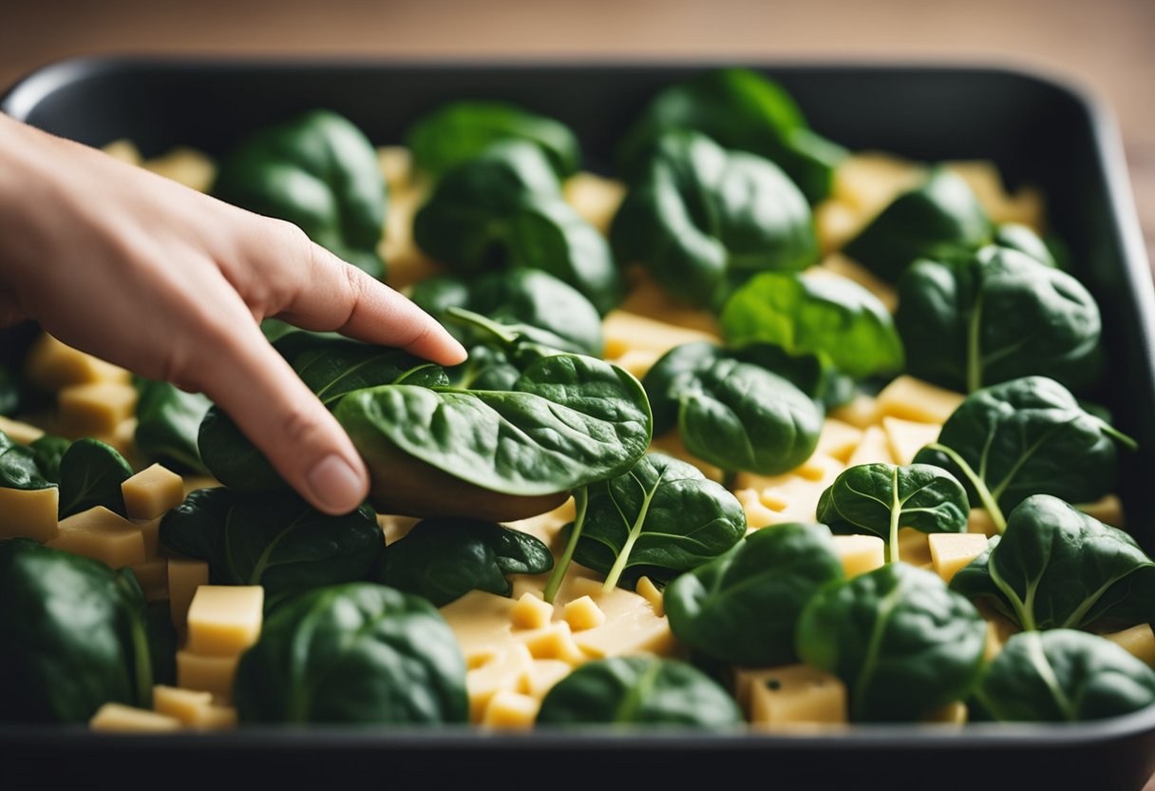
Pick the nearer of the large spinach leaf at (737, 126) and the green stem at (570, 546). The green stem.
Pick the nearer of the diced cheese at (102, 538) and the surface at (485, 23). The diced cheese at (102, 538).
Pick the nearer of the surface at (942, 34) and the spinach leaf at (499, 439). The spinach leaf at (499, 439).
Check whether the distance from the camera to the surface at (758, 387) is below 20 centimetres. Nope.
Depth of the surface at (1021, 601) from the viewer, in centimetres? 39.5 centimetres.
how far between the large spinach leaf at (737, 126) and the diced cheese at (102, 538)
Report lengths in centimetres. 23.3 centimetres.
